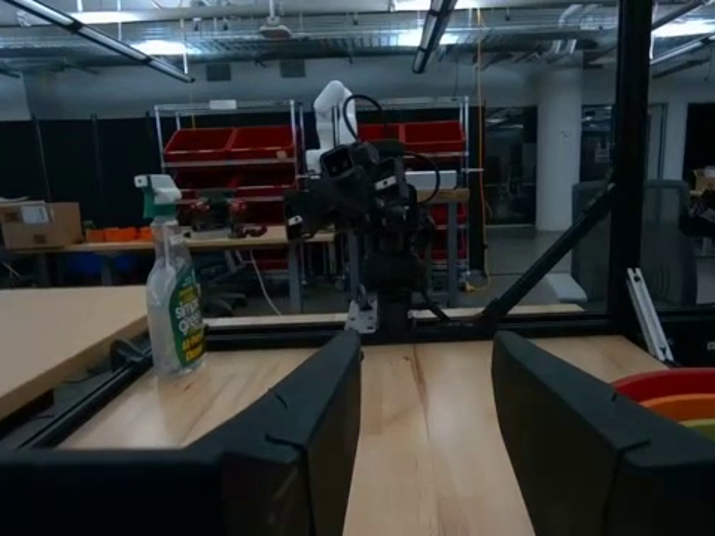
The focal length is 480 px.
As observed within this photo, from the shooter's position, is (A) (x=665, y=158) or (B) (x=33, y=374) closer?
(B) (x=33, y=374)

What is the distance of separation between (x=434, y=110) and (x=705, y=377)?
4.30 meters

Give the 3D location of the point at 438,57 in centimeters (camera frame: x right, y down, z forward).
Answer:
(84.9, -218.7, 496.4)

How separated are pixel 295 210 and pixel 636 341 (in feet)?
1.74

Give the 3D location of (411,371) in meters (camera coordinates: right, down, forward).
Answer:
(0.074, 0.139, 0.644)

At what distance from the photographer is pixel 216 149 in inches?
153.58

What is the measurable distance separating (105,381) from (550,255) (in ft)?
2.12

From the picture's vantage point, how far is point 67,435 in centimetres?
53.4

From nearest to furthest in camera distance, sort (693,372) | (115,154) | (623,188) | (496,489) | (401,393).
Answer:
1. (693,372)
2. (496,489)
3. (401,393)
4. (623,188)
5. (115,154)

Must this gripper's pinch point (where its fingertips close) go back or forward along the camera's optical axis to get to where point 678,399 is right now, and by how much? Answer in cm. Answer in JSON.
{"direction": "forward", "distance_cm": 21.8}

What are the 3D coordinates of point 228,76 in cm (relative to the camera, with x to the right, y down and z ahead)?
(-131.0, -196.2, 505.9)

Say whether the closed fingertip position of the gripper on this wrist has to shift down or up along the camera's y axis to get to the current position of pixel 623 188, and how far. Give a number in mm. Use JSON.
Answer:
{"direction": "up", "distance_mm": 138}

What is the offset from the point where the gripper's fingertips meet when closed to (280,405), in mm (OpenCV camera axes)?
(-29, 0, -38)

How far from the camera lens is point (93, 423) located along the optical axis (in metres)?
0.56

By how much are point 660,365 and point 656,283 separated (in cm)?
133.9

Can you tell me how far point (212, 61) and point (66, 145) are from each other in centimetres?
168.8

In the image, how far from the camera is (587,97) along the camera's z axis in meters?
4.84

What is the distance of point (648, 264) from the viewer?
1.74m

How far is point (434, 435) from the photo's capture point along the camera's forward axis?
48.6cm

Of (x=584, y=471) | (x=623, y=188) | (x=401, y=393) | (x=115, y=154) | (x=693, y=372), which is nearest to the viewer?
(x=584, y=471)

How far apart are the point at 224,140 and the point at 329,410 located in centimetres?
413.8

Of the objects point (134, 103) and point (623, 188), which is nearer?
point (623, 188)

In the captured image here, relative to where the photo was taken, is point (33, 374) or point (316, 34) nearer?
point (33, 374)

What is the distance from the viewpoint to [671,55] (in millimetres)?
4558

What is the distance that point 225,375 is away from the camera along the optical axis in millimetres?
672

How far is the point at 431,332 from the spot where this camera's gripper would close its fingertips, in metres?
0.65

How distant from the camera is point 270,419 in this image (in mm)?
66
